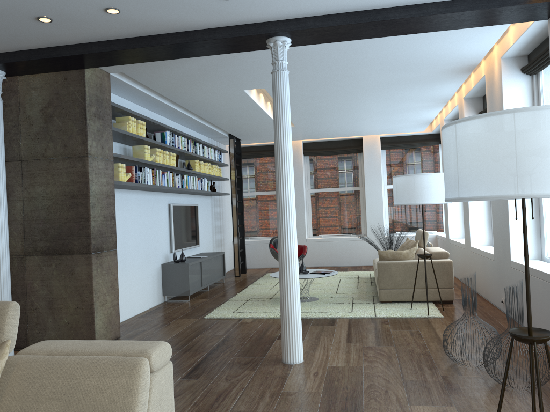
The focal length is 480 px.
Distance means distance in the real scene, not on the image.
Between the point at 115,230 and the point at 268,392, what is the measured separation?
276 centimetres

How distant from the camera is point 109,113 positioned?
5341 millimetres

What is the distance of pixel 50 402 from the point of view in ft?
7.11

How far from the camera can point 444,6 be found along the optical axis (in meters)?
3.86

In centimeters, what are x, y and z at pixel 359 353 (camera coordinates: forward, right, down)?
(441, 78, 137)

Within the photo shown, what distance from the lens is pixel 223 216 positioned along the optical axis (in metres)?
10.9

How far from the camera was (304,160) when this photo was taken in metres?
11.6

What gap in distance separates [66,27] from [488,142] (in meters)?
3.60

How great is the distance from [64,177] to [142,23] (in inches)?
73.2

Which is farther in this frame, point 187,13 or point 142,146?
point 142,146

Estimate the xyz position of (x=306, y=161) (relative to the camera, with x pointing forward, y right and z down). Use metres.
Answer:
(11.64, 0.77, -1.08)

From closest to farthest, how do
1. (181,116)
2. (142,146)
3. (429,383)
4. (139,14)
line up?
(429,383)
(139,14)
(142,146)
(181,116)

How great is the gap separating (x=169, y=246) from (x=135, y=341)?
5425 mm

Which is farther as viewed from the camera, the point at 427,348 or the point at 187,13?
the point at 427,348

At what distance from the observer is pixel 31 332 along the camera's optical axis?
500 cm

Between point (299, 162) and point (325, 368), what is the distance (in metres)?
7.69

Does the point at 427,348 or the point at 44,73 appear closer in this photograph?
the point at 427,348

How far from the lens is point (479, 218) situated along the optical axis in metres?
7.42

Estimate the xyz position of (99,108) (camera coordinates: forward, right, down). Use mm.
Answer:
(5135, -1896, -1051)

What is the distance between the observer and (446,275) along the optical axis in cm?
642

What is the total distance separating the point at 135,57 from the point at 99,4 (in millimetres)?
940

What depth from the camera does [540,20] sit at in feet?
13.4

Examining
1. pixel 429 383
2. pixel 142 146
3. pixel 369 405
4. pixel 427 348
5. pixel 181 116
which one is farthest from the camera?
pixel 181 116
